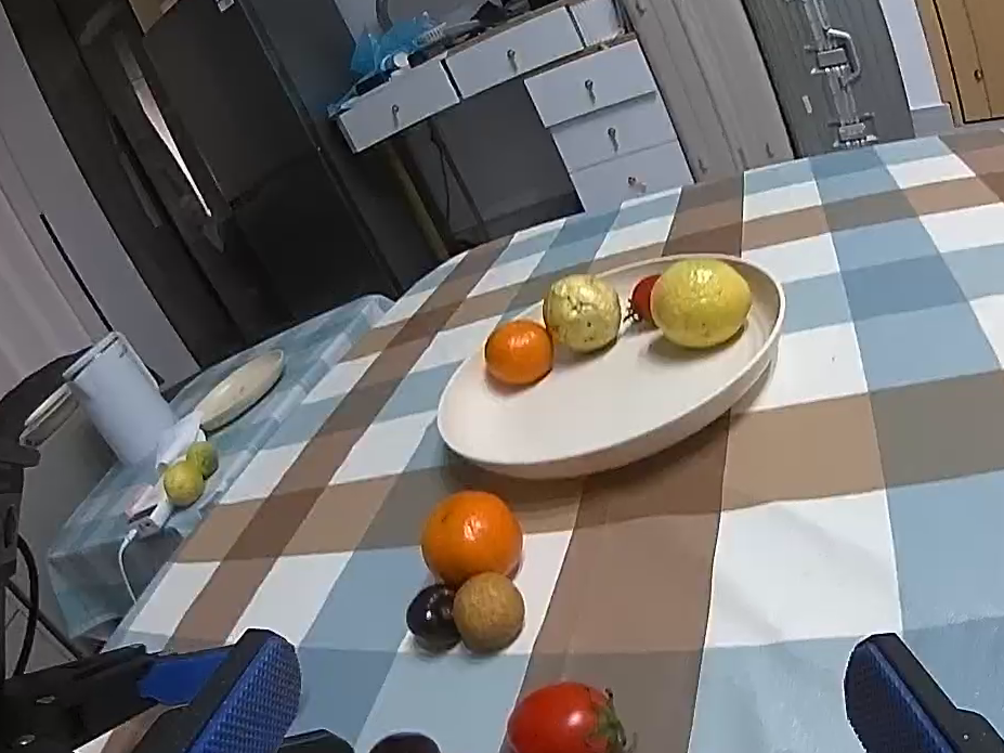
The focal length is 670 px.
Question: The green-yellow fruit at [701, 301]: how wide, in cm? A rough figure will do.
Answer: 5 centimetres

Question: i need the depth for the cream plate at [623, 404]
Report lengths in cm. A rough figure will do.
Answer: 35 centimetres

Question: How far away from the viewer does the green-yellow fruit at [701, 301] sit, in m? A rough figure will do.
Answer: 0.34 metres

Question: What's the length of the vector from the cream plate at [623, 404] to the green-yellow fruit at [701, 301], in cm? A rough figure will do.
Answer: 7 centimetres

